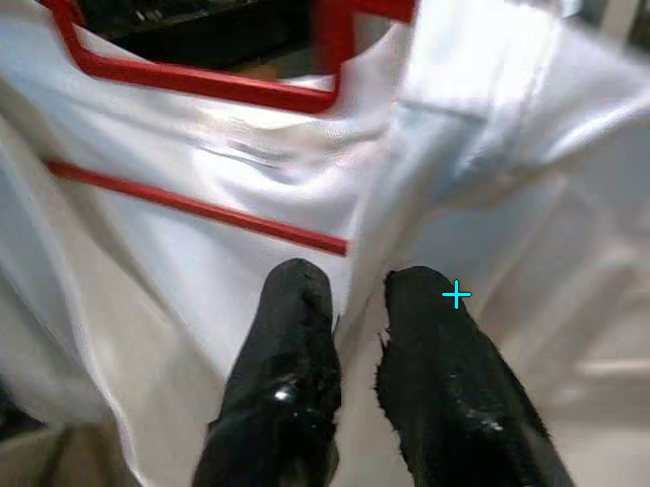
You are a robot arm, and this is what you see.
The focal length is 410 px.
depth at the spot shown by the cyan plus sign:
85 mm
